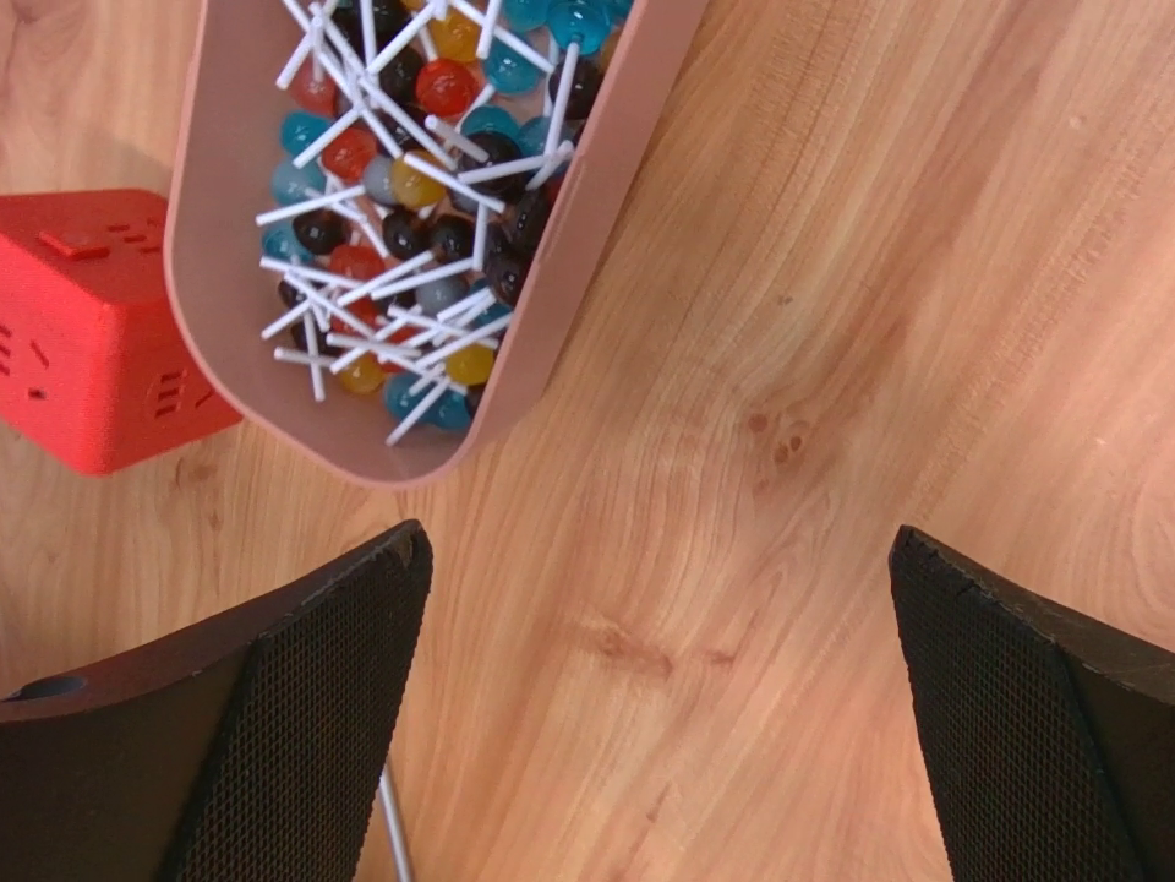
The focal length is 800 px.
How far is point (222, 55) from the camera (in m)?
0.19
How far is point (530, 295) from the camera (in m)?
0.18
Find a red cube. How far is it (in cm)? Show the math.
Location: (70, 331)
Opposite edges: (25, 193), (120, 469)
Span in pixels = √((120 − 25)² + (469 − 193)²) = 292 px
True span ≈ 8.2 cm
Depth = focal length × true span / span in pixels = 800 × 8.2 / 292 = 22.5 cm
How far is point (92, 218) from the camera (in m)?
0.23
